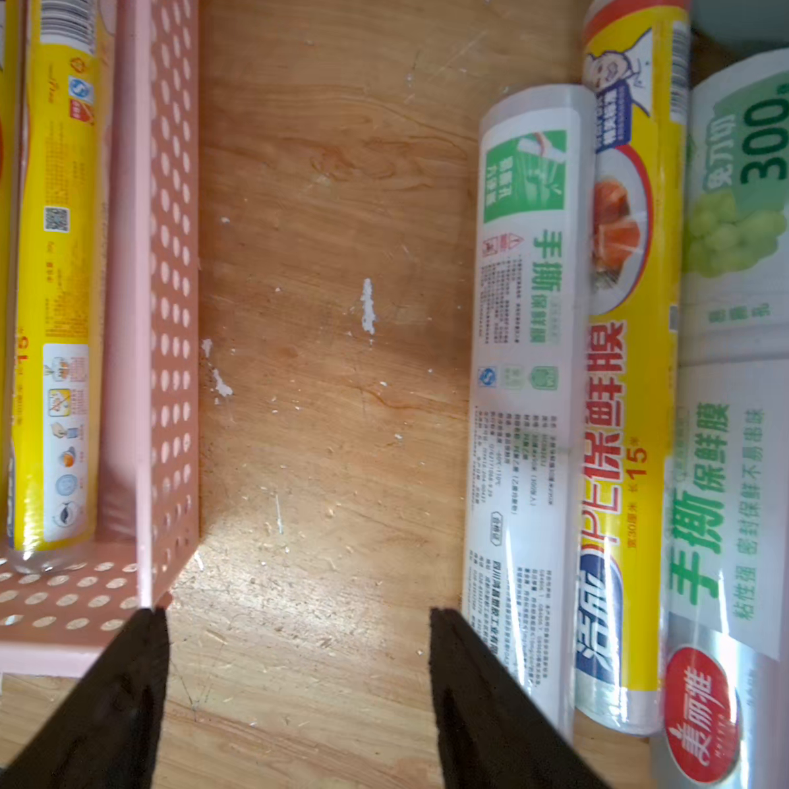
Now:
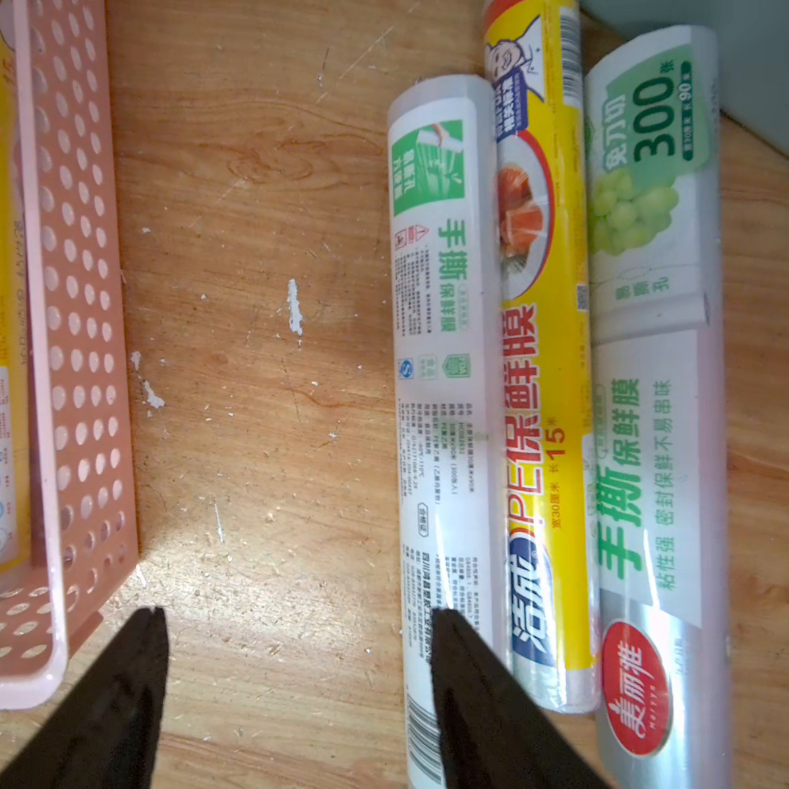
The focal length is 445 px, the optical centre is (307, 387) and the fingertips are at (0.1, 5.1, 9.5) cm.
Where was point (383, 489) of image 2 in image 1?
[446, 494]
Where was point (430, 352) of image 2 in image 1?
[516, 362]
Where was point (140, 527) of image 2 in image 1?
[201, 512]
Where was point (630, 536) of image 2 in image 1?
[706, 563]
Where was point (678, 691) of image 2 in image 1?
[748, 722]
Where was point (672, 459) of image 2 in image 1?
[760, 488]
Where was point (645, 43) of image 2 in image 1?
[761, 63]
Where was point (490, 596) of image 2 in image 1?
[561, 610]
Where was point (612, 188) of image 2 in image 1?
[713, 208]
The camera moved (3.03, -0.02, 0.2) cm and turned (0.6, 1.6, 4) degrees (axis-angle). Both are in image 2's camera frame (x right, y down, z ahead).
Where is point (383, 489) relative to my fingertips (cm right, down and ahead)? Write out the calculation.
Same point in image 1: (446, 494)
Lens distortion: small
Without the rotation = (446, 494) rotated by (-0.6, -1.6, -4) degrees = (440, 489)
Parallax in x = 440 - 383 = 57 px
Pixels from centre = 440 - 307 = 133 px
Depth = (focal length * move right - pixels from centre * move ahead) / parallax = (445 * 3.03 - 133 * 0.2) / 57 = (1348.35 - 26.6) / 57 = 1321.75 / 57 = 23.2 cm
Right of the camera ~ 4.0 cm
Down from the camera ~ 5.0 cm
Offset = (right, down, depth) - fingertips = (4.0, 5.0, 23.2) - (0.1, 5.1, 9.5) = (3.9, -0.1, 13.7) cm
Is that point where the fingertips would close? no
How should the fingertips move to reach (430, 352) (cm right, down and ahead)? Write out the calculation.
Same point in image 1: (516, 362)
Lens distortion: small
Without the rotation = (516, 362) rotated by (-0.6, -1.6, -4) degrees = (499, 353)
Parallax in x = 499 - 430 = 69 px
Pixels from centre = 499 - 307 = 192 px
Depth = (focal length * move right - pixels from centre * move ahead) / parallax = (445 * 3.03 - 192 * 0.2) / 69 = (1348.35 - 38.4) / 69 = 1309.95 / 69 = 19.0 cm
Right of the camera = (x - centre x) * depth / focal length = (430 - 307) * 19.0 / 445 = 5.3 cm
Down from the camera = (y - centre y) * depth / focal length = (352 - 387) * 19.0 / 445 = -1.5 cm
Offset = (right, down, depth) - fingertips = (5.3, -1.5, 19.0) - (0.1, 5.1, 9.5) = (5.2, -6.6, 9.5) cm
Is that point where the fingertips would close? no
